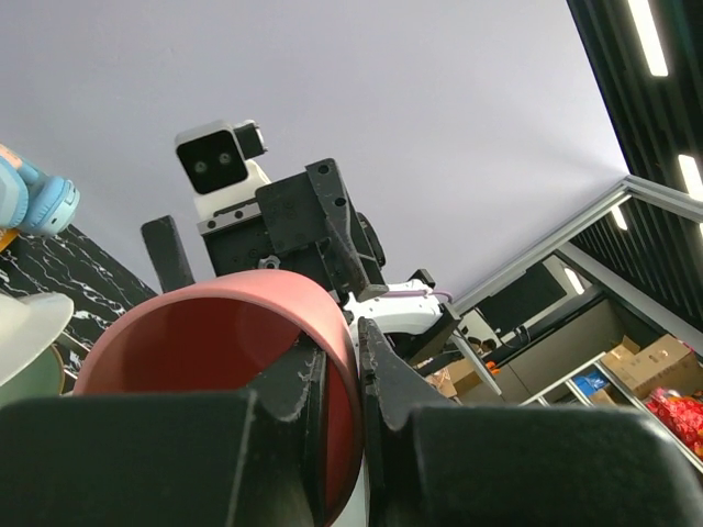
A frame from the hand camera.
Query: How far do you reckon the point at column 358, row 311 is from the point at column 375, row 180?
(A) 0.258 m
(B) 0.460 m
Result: B
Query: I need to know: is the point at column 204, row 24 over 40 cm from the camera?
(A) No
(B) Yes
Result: B
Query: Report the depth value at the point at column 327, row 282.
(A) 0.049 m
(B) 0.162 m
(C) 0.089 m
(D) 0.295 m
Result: D
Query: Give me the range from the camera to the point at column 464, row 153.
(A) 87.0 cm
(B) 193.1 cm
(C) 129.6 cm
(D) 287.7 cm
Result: A
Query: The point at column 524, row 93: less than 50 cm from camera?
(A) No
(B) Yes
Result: A
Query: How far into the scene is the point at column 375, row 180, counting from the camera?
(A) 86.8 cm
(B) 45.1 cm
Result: A
